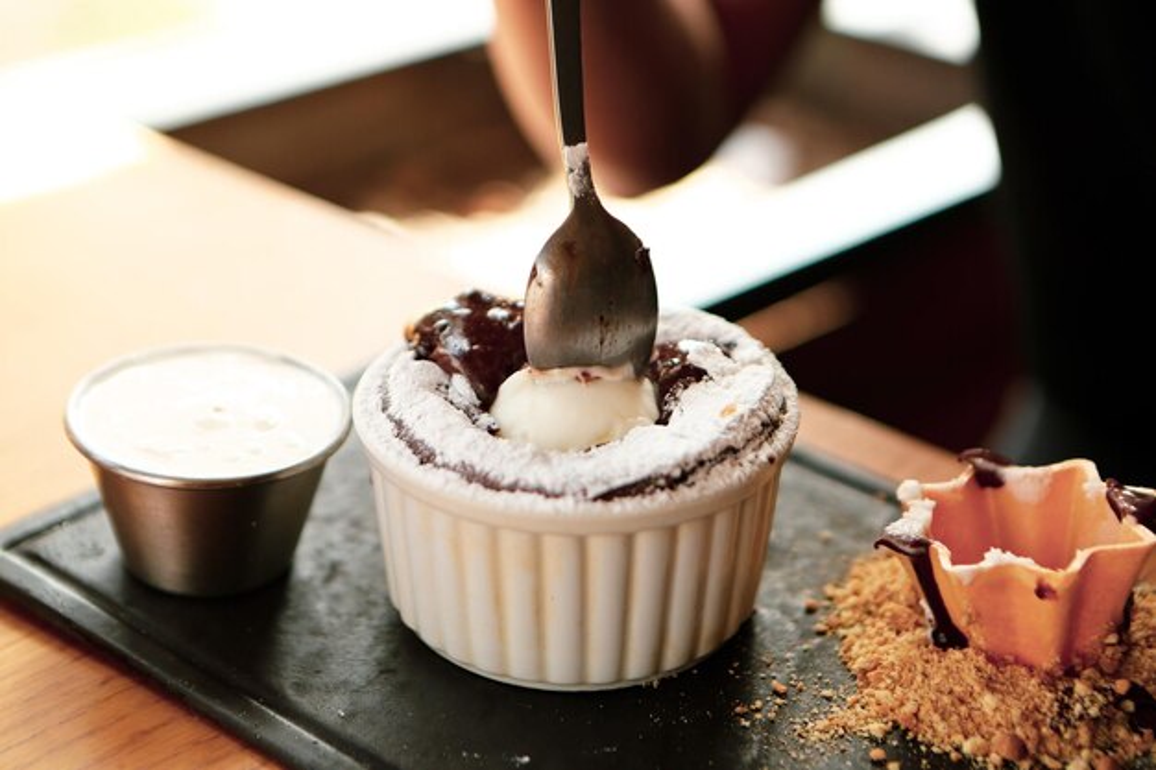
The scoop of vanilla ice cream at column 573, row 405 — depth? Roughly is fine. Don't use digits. Forty-seven centimetres.
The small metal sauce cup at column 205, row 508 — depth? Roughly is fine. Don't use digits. Forty-nine centimetres.
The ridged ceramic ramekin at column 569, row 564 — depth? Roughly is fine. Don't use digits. Forty-six centimetres.
